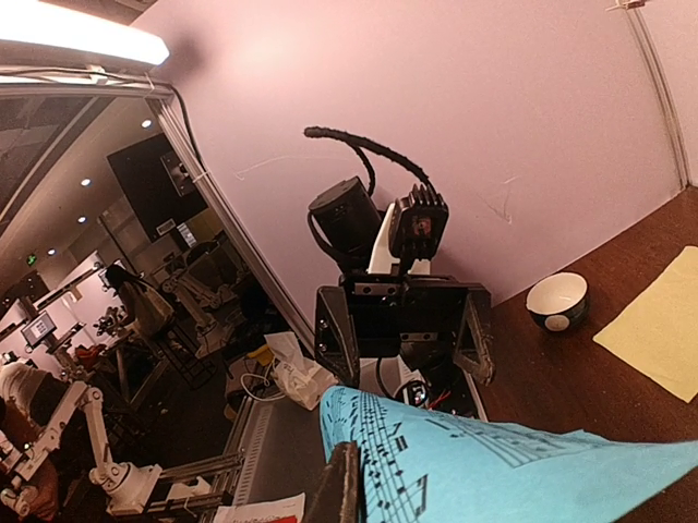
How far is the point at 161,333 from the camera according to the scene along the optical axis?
3050 mm

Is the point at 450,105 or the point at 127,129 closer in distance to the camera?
the point at 450,105

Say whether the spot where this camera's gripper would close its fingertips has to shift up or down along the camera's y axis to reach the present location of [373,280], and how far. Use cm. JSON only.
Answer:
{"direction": "up", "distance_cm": 3.7}

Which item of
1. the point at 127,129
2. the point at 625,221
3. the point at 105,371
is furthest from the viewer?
the point at 127,129

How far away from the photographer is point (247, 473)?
650 millimetres

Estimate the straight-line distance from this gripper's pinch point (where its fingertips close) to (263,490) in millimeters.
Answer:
645

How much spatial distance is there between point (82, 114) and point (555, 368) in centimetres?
393.3

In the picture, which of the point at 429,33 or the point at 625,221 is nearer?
the point at 429,33

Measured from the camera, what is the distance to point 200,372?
337.9 cm

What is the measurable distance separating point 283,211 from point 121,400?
310.6 centimetres

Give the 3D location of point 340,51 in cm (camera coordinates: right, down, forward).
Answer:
(-2.5, -39.1, 62.3)

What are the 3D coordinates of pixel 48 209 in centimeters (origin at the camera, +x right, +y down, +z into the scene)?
(-370.0, -59.9, 339.0)

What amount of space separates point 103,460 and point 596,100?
1372mm

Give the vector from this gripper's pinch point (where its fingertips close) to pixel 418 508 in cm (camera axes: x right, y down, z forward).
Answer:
(1.1, -0.6, -3.2)

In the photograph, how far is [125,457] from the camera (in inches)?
95.78

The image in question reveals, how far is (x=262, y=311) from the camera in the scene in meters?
1.085

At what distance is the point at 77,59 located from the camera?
0.350 m

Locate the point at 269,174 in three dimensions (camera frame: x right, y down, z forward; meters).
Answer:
(-0.167, -0.167, 0.708)

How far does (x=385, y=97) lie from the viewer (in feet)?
2.151

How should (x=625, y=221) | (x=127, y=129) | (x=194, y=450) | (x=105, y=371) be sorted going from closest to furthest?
(x=625, y=221) < (x=194, y=450) < (x=105, y=371) < (x=127, y=129)

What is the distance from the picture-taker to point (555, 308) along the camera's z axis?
0.557 m

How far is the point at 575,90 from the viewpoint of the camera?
0.631 metres

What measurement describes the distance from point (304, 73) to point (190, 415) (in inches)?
117.64

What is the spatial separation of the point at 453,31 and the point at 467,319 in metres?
0.592

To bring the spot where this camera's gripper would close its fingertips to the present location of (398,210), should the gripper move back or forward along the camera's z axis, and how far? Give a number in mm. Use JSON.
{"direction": "forward", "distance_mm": 163}

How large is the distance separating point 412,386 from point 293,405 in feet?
0.978

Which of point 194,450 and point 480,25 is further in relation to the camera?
point 194,450
